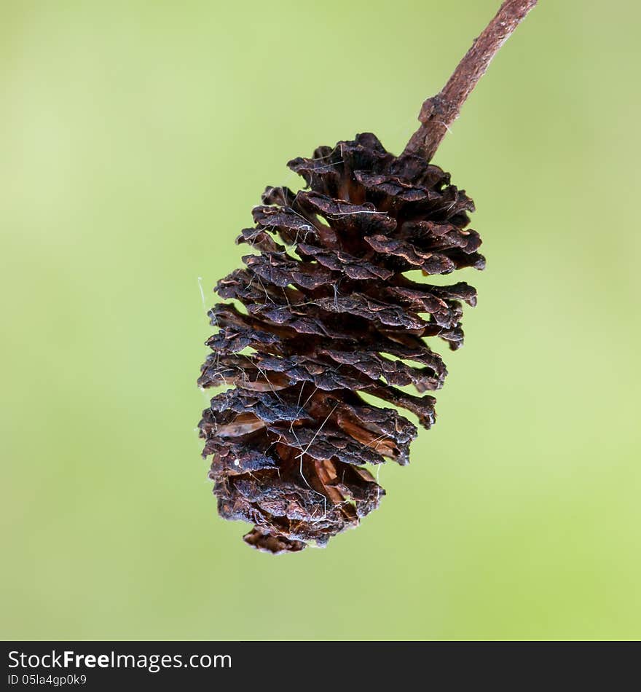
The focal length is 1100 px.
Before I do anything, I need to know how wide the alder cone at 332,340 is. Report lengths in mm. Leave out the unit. 10
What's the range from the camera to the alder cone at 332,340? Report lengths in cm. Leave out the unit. 4.5
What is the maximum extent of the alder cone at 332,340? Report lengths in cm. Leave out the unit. 1.7
